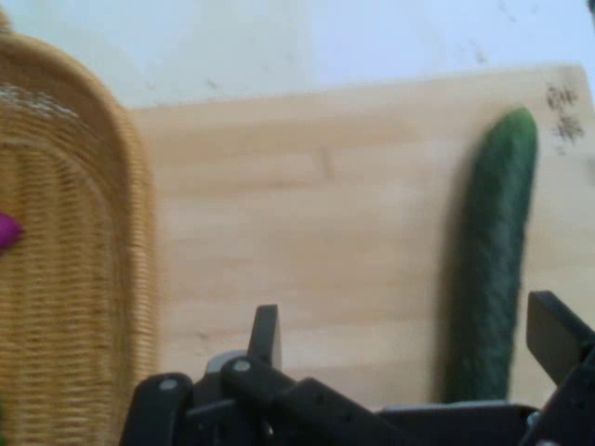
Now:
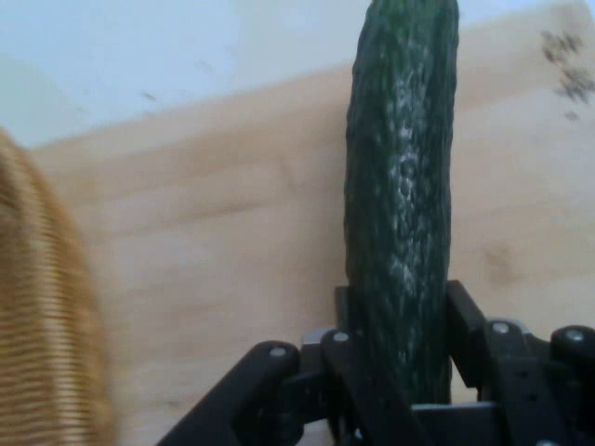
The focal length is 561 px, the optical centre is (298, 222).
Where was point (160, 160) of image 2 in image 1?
[217, 134]
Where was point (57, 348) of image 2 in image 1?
[138, 271]
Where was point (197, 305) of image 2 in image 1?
[236, 260]
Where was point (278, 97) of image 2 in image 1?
[326, 98]
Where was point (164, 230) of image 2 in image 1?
[214, 194]
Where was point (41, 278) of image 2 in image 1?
[131, 212]
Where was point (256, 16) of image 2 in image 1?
[314, 27]
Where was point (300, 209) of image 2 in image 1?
[334, 193]
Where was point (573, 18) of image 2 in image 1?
[572, 75]
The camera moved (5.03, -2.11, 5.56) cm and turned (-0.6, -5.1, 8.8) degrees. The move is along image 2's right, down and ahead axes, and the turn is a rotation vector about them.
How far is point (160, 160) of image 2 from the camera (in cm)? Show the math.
In image 1: (217, 134)
Lens distortion: small
Without the rotation = (217, 134) rotated by (0.6, 5.1, -8.8) degrees = (254, 138)
Disparity in x = 254 - 160 = 94 px
Pixels from centre = 254 - 298 = -44 px
Depth = (focal length · move right - pixels from centre · move ahead) / disparity = (561 · 5.03 - (-44) · 5.56) / 94 = (2821.83 - (-244.64)) / 94 = 3066.47 / 94 = 32.6 cm
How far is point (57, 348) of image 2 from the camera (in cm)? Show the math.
In image 1: (138, 271)
Lens distortion: small
Without the rotation = (138, 271) rotated by (0.6, 5.1, -8.8) degrees = (199, 284)
Disparity in x = 199 - 57 = 142 px
Pixels from centre = 199 - 298 = -99 px
Depth = (focal length · move right - pixels from centre · move ahead) / disparity = (561 · 5.03 - (-99) · 5.56) / 142 = (2821.83 - (-550.44)) / 142 = 3372.27 / 142 = 23.7 cm
